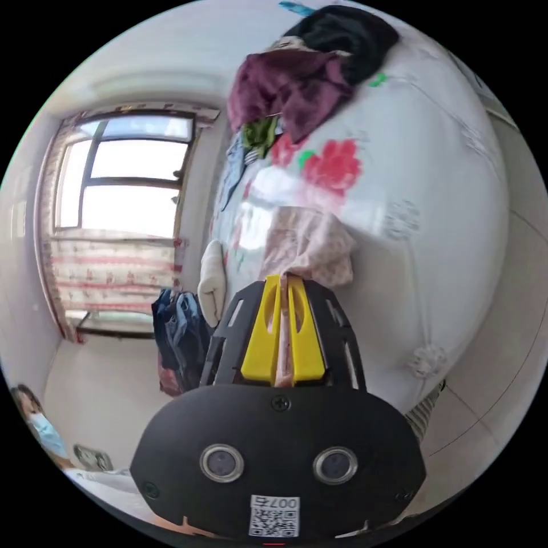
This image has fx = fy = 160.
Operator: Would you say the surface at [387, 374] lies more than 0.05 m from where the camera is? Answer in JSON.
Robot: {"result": true}
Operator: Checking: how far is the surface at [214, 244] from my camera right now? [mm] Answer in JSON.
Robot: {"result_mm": 851}
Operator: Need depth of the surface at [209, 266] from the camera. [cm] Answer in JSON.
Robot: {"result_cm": 70.4}
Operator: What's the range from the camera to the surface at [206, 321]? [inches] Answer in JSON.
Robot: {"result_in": 29.0}
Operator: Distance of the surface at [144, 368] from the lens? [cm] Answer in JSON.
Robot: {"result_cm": 157.3}
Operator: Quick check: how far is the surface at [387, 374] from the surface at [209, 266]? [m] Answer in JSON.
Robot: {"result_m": 0.734}
